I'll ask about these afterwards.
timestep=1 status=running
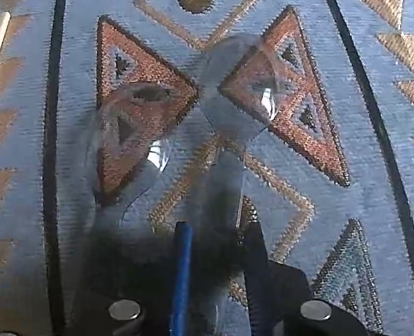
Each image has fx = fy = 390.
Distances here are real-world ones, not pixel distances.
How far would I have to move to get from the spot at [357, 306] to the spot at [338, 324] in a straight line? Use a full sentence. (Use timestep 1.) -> Measured in 3D, the distance from the spot at [357, 306] to the spot at [338, 324] is 5.8 cm.
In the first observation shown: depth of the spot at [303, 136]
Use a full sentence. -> The estimated depth of the spot at [303, 136] from the camera is 14.5 cm.
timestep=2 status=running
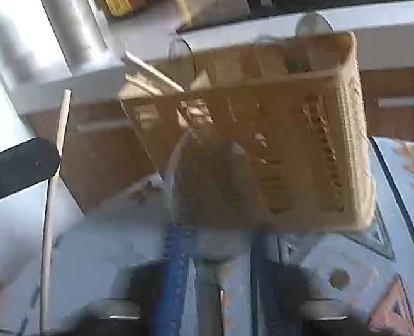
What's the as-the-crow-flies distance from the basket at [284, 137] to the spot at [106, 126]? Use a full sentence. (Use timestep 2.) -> The estimated distance from the spot at [106, 126] to the basket at [284, 137] is 41.5 cm.
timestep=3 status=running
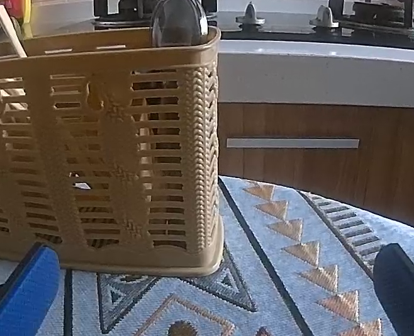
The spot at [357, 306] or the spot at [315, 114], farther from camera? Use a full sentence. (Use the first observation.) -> Checking the spot at [357, 306] against the spot at [315, 114], the farther from the camera turns out to be the spot at [315, 114].
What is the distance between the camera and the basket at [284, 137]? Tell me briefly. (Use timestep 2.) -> The depth at the basket at [284, 137] is 26.6 cm.
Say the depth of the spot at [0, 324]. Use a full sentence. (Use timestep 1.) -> The spot at [0, 324] appears at a camera distance of 11.9 cm.
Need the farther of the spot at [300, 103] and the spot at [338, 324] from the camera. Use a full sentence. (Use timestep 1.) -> Given the spot at [300, 103] and the spot at [338, 324], the farther one from the lens is the spot at [300, 103].
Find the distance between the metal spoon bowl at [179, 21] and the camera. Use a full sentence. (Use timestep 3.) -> The estimated depth of the metal spoon bowl at [179, 21] from the camera is 22.0 cm.
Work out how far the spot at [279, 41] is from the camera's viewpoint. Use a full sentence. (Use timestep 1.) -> The photo places the spot at [279, 41] at a depth of 16.1 cm.
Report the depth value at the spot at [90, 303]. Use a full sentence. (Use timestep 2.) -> Relative to the camera, the spot at [90, 303] sits at a depth of 33.5 cm.
